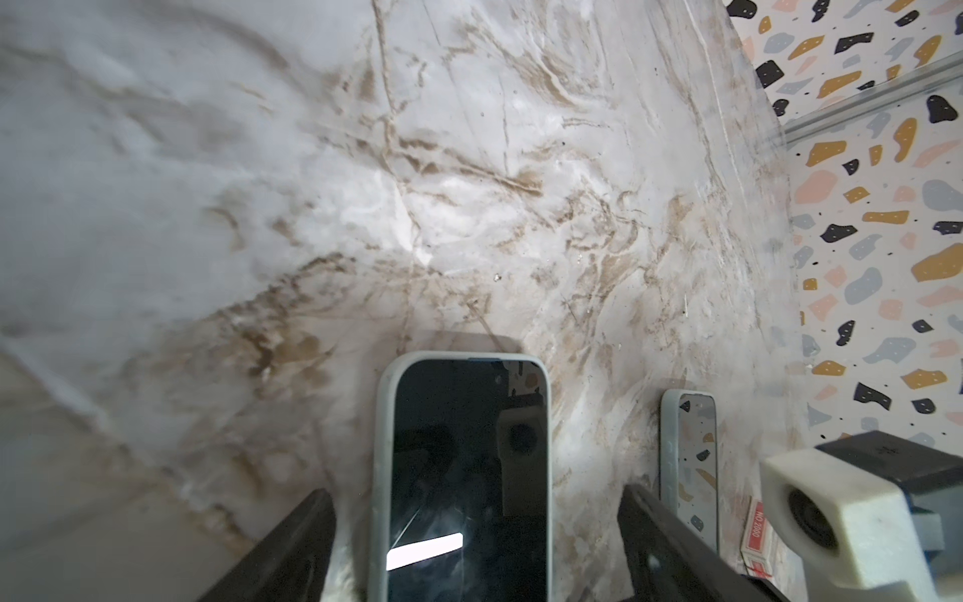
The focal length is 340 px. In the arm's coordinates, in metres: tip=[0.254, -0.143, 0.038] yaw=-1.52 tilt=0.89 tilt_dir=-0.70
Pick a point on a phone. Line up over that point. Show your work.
Phone: at (463, 446)
Spot straight below the gripper: (435, 483)
Error right in the image ≈ 0.011 m
Error up in the image ≈ 0.009 m
Image right, in the arm's axes = (cos(yaw), sin(yaw)) = (cos(-1.52), sin(-1.52)) = (0.051, -0.999)
Image up, in the arm's axes = (-sin(yaw), cos(yaw)) = (0.999, 0.051)
Move = error right × image right + error up × image up = 0.011 × (0.051, -0.999) + 0.009 × (0.999, 0.051) = (0.010, -0.011) m
Goal = tip + move = (0.254, -0.143) + (0.010, -0.011) = (0.264, -0.154) m
Length of the move = √(0.010² + (-0.011)²) = 0.015 m
Lined up before the move (within 0.02 m)? 0.015 < 0.02, so yes
